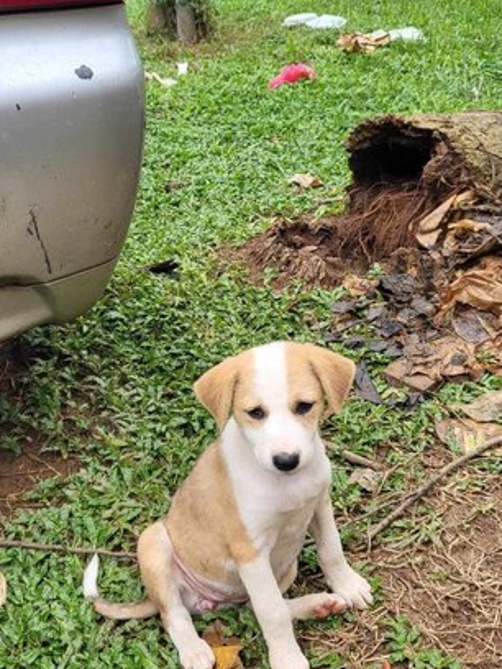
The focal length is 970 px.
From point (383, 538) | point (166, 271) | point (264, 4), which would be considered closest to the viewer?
point (383, 538)

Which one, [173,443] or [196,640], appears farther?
[173,443]

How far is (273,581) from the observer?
260cm

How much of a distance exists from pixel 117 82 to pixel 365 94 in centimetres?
513

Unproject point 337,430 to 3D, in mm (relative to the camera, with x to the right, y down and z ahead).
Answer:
(315, 351, 3563)

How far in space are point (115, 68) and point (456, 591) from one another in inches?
69.4

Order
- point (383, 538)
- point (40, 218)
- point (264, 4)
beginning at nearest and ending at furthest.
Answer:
1. point (40, 218)
2. point (383, 538)
3. point (264, 4)

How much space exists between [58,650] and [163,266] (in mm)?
2428

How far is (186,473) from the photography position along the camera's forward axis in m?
3.33

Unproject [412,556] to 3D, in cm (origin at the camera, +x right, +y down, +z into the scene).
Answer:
(49, 68, 299)

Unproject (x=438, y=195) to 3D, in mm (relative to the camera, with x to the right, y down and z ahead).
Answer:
(906, -669, 4711)

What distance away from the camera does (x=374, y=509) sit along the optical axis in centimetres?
318

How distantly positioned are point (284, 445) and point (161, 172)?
4.02 metres

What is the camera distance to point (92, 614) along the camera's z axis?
2.77 meters

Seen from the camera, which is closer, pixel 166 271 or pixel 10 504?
pixel 10 504

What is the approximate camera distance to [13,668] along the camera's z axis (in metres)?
2.58

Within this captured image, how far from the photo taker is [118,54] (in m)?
2.61

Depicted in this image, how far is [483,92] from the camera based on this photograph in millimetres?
7163

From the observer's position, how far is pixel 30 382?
12.0 feet

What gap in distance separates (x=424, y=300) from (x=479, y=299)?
0.25 meters

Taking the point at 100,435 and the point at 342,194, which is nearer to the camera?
the point at 100,435

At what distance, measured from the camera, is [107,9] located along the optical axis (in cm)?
263

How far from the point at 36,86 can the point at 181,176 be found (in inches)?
146
